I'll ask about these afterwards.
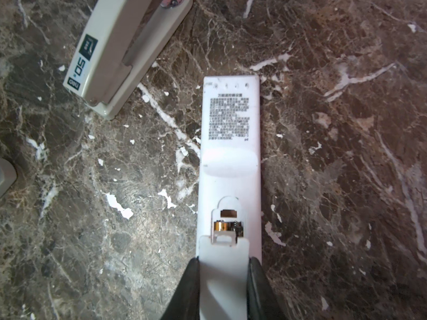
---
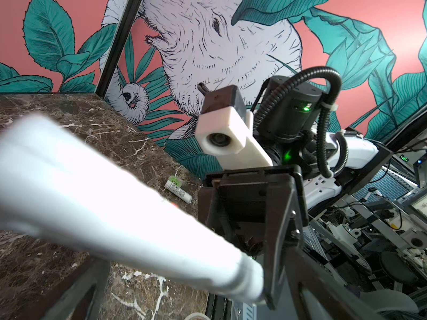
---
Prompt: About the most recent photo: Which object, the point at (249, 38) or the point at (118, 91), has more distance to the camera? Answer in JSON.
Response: {"estimate": "point at (118, 91)"}

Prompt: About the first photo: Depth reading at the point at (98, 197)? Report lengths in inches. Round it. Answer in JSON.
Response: {"estimate_in": 7}

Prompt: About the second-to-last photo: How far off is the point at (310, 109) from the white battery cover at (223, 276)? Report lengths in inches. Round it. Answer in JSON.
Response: {"estimate_in": 6}

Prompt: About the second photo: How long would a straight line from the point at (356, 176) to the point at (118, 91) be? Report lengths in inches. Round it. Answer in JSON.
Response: {"estimate_in": 35}

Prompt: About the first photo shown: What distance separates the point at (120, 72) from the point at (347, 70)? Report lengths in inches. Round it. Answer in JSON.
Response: {"estimate_in": 8}

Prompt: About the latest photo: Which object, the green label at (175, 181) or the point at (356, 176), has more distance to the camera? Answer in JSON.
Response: {"estimate": "green label at (175, 181)"}

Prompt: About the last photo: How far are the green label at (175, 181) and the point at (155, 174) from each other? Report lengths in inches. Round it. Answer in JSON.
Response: {"estimate_in": 3}

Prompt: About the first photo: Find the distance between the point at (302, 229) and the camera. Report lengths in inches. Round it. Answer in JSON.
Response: {"estimate_in": 6}

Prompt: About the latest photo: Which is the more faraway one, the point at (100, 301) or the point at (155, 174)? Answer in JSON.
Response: {"estimate": "point at (155, 174)"}

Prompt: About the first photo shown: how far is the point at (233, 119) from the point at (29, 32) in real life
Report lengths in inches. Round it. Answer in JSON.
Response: {"estimate_in": 10}

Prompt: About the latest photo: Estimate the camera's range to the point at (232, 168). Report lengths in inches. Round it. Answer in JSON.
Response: {"estimate_in": 8}

